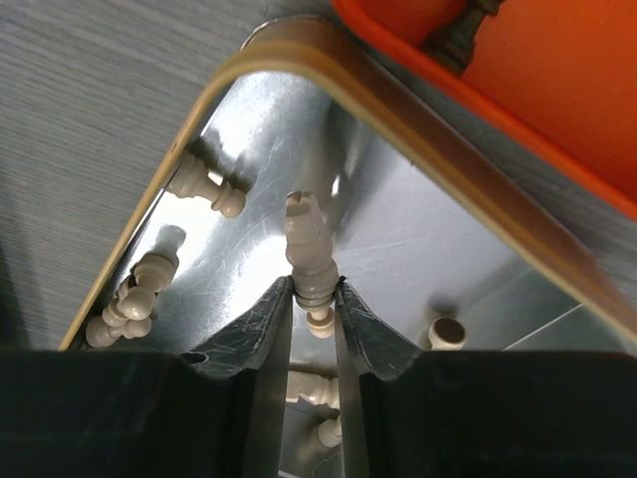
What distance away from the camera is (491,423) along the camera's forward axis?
3.0 centimetres

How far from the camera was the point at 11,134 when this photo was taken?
0.145 metres

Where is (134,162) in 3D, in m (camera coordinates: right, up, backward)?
(-0.072, 0.029, -0.150)

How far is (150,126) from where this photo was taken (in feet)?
0.463

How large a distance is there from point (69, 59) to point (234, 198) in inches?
2.76

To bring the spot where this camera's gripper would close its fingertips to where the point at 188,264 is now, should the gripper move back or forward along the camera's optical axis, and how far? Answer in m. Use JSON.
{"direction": "forward", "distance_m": 0.025}

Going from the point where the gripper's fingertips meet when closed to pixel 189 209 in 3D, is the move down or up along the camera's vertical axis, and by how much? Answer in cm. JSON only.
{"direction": "up", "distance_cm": 3.0}

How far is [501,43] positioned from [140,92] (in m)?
0.119

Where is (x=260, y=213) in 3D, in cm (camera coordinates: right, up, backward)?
(-2.4, 1.0, -15.7)

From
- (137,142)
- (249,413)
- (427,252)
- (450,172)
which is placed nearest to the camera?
(249,413)

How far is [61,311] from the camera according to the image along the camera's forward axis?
0.204 metres

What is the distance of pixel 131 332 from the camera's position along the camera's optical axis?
0.183 m

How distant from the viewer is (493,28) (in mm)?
115

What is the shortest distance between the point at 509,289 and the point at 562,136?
0.072 m

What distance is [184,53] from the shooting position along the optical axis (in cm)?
12.6

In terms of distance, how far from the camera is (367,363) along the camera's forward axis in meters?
0.070

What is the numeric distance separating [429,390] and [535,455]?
0.41 inches

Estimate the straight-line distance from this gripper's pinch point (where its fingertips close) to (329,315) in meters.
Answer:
0.014

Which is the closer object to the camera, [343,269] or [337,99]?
[337,99]

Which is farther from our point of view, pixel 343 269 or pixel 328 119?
pixel 343 269

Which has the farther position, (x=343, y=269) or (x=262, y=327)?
(x=343, y=269)

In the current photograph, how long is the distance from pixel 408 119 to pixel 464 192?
21mm

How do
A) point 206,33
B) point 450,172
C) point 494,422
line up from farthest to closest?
1. point 206,33
2. point 450,172
3. point 494,422

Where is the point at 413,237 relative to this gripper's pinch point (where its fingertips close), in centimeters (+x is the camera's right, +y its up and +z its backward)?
(4.2, 1.8, -1.3)

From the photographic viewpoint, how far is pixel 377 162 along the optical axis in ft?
0.467

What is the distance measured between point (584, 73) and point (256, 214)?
4.84 inches

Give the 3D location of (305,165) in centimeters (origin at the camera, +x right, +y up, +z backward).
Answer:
(-0.6, 2.7, -14.4)
